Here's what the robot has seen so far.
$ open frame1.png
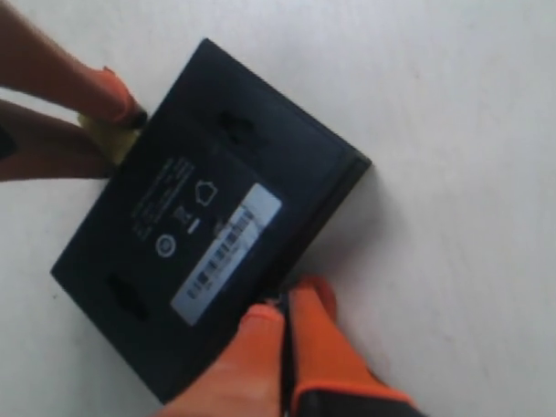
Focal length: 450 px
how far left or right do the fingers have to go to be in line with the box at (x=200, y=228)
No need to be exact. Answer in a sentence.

The left/right displacement of the box at (x=200, y=228) relative to the tool tip is 2 centimeters to the left.

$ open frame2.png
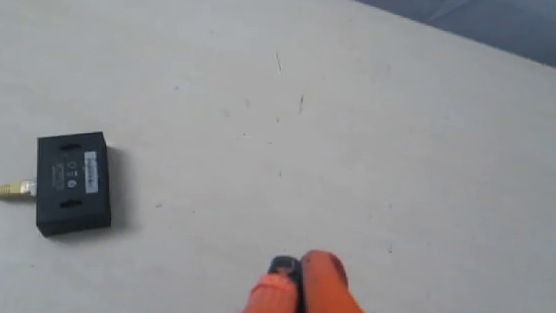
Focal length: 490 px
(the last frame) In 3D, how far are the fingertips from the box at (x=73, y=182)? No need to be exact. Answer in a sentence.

The box at (x=73, y=182) lies roughly 35 centimeters from the fingertips.

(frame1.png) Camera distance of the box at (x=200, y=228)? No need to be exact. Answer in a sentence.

The depth of the box at (x=200, y=228) is 12 centimeters.

